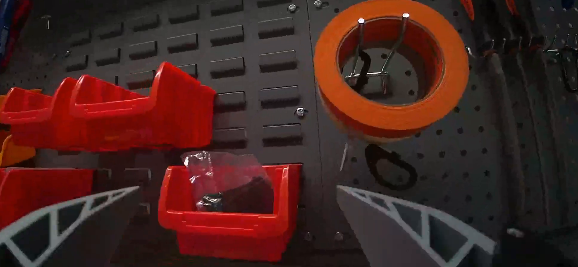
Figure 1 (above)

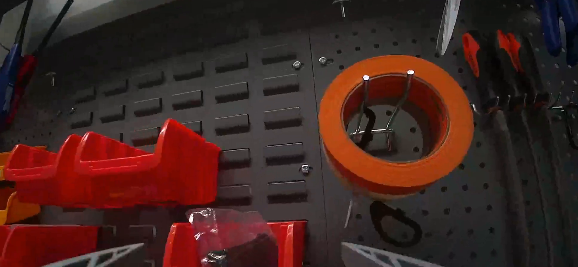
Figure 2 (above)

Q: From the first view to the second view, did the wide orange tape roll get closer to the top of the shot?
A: no
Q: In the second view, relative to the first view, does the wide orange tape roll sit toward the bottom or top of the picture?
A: bottom
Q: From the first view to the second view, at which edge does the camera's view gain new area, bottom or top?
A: top
